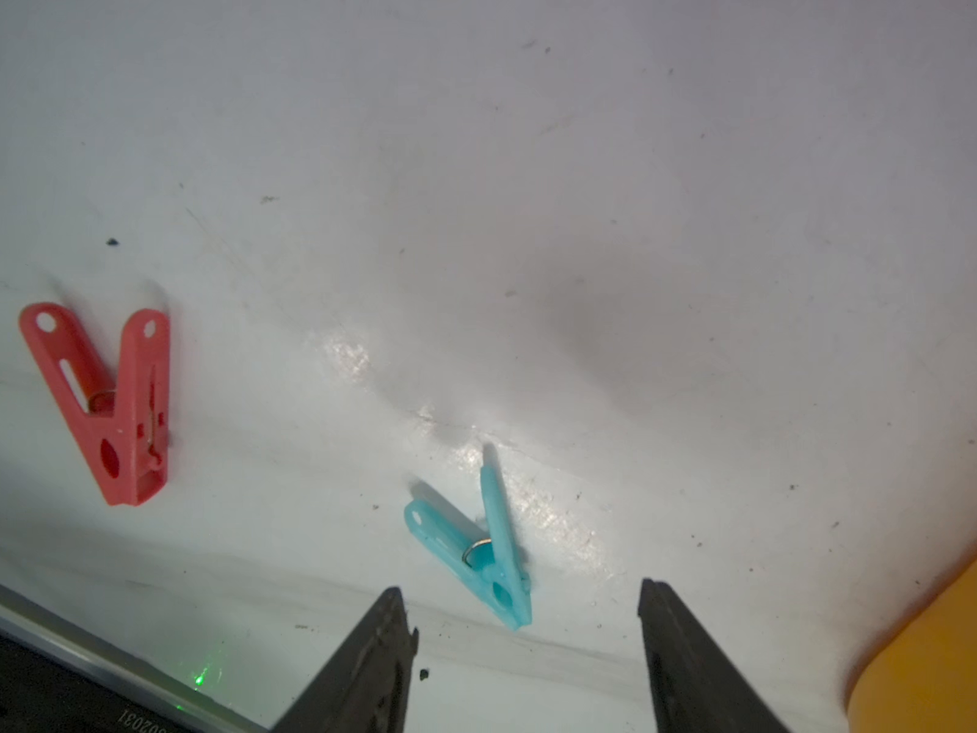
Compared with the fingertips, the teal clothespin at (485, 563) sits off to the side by 0.3 inches left.
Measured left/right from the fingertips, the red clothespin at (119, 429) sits 4.2 inches left.
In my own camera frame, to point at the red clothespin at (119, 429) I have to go up.
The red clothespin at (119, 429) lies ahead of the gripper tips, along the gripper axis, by 1.2 inches.
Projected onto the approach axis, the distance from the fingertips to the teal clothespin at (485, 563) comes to 1.3 inches.
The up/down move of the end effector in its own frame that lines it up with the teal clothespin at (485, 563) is 1.2 inches down.
